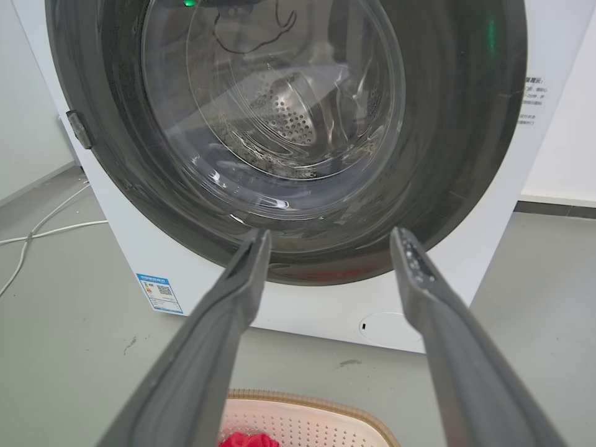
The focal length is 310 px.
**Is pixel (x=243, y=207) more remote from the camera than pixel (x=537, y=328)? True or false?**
false

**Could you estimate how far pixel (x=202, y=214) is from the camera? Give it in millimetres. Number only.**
444

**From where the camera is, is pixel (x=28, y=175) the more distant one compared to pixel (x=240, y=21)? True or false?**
true

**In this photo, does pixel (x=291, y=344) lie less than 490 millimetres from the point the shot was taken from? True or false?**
false

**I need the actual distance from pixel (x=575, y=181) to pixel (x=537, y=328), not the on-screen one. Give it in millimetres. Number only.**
568

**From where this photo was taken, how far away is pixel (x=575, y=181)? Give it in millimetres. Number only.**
880

